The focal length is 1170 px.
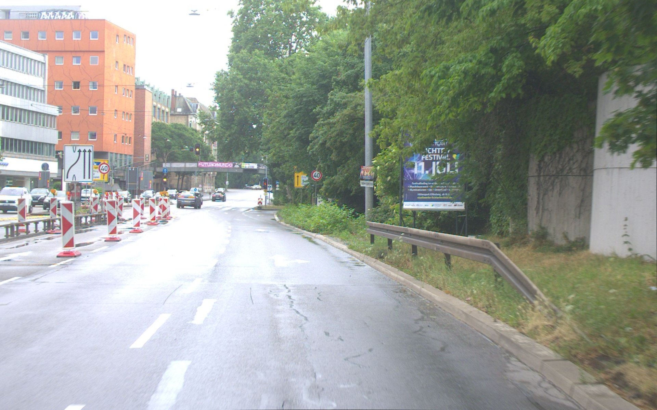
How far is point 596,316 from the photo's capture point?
1120cm

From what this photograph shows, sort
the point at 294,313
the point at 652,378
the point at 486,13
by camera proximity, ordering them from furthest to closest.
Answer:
the point at 486,13
the point at 294,313
the point at 652,378

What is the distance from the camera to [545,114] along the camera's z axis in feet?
73.3

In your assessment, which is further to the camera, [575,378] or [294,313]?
[294,313]

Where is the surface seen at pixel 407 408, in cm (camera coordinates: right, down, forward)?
(57, 146, 834)

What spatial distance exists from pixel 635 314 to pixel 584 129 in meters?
9.43

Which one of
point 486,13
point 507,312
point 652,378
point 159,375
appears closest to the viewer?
point 652,378

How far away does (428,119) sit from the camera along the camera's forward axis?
2351cm

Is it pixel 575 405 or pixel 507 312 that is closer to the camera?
pixel 575 405

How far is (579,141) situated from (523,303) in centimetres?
883

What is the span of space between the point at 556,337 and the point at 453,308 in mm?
4507

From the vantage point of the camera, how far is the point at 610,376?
8.98 metres

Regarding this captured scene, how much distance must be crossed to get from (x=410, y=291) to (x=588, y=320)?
688 centimetres

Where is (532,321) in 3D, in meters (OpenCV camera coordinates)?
(2.11, 1.22, 11.98)

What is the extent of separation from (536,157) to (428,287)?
6.20m

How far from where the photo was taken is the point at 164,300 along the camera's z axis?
15733mm

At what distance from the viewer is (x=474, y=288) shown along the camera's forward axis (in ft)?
52.8

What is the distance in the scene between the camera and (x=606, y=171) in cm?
1852

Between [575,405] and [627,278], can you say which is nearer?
[575,405]

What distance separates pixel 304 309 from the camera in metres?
15.2

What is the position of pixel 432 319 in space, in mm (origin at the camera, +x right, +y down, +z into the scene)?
(1266, 1411, 14039)

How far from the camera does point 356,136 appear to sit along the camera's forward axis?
51.0m

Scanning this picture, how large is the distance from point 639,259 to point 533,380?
25.4 feet
